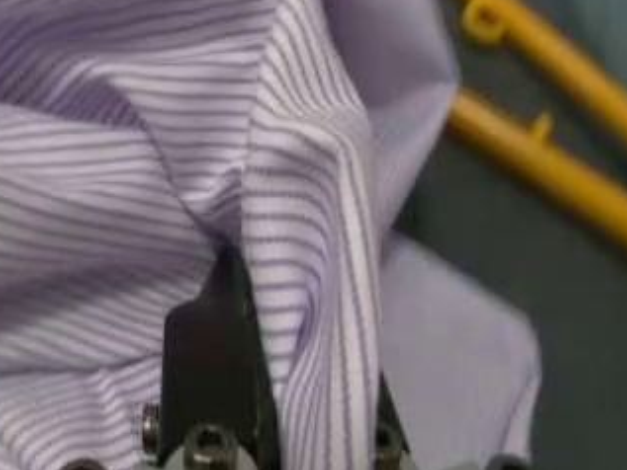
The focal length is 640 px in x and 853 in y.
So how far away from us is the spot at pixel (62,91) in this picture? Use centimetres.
12.4
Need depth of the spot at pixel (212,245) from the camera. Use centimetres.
13.6
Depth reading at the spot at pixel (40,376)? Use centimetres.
12.7
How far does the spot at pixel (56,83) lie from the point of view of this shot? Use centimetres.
12.3
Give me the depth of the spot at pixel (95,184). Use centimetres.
12.1
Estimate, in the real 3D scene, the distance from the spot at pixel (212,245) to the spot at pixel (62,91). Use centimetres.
3.9
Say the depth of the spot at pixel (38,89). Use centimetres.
12.3
